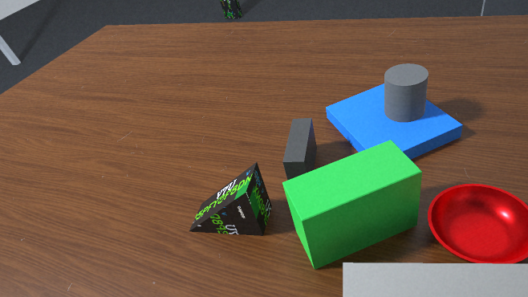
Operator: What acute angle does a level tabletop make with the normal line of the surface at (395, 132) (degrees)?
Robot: 90°
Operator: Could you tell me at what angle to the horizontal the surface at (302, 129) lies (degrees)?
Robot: 0°
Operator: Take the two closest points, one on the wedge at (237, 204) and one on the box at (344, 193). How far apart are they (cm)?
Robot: 3.6 centimetres
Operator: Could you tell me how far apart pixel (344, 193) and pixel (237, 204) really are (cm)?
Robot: 11.1 centimetres
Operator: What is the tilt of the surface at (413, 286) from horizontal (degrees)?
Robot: 12°
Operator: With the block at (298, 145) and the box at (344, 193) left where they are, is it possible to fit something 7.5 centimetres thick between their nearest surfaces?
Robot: no
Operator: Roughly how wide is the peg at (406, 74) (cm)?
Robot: 5.0 centimetres
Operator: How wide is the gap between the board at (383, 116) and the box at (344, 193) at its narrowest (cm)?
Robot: 3.2 centimetres
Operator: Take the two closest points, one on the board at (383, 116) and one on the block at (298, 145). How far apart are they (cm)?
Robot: 4.1 centimetres
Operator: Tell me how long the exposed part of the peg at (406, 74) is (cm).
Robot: 5.3 centimetres
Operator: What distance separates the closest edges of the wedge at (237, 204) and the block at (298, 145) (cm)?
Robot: 2.9 centimetres
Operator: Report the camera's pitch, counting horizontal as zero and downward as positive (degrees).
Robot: 39°
